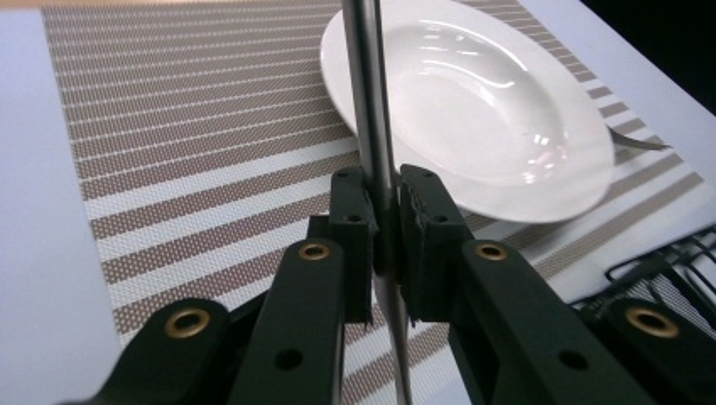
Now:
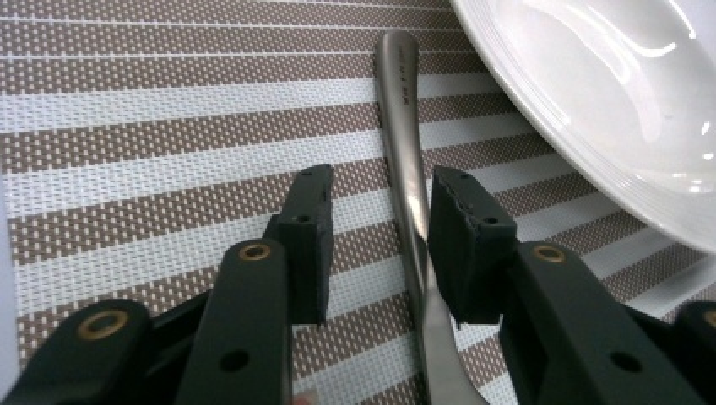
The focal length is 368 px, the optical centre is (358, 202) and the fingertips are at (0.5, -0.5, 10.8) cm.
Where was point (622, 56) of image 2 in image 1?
[481, 95]
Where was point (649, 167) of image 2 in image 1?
[502, 174]
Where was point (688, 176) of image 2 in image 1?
[528, 174]
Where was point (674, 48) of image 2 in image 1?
[513, 84]
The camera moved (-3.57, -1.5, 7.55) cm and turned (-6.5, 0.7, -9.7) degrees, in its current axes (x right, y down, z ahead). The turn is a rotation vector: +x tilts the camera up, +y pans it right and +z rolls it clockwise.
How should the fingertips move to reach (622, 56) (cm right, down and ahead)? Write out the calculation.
Same point in image 1: (481, 95)
Lens distortion: small
With the camera's turn undone = (481, 95) rotated by (6.5, -0.7, 9.7) degrees = (501, 72)
Disparity in x = 501 - 622 = -121 px
Pixels from centre = 501 - 358 = 143 px
Depth = (focal length * move right - pixels from centre * move ahead) / disparity = (368 * (-3.57) - 143 * 7.55) / (-121) = (-1313.76 - 1079.65) / (-121) = -2393.41 / (-121) = 19.8 cm
Right of the camera ~ 14.4 cm
Down from the camera ~ -8.0 cm
Offset = (right, down, depth) - fingertips = (14.4, -8.0, 19.8) - (0.5, -0.5, 10.8) = (13.9, -7.5, 9.0) cm
Between the fingers? no
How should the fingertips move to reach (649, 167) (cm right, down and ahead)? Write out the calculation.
Same point in image 1: (502, 174)
Lens distortion: small
With the camera's turn undone = (502, 174) rotated by (6.5, -0.7, 9.7) degrees = (505, 157)
Disparity in x = 505 - 649 = -144 px
Pixels from centre = 505 - 358 = 147 px
Depth = (focal length * move right - pixels from centre * move ahead) / disparity = (368 * (-3.57) - 147 * 7.55) / (-144) = (-1313.76 - 1109.85) / (-144) = -2423.61 / (-144) = 16.8 cm
Right of the camera ~ 13.5 cm
Down from the camera ~ -1.6 cm
Offset = (right, down, depth) - fingertips = (13.5, -1.6, 16.8) - (0.5, -0.5, 10.8) = (13.0, -1.1, 6.0) cm
Between the fingers? no
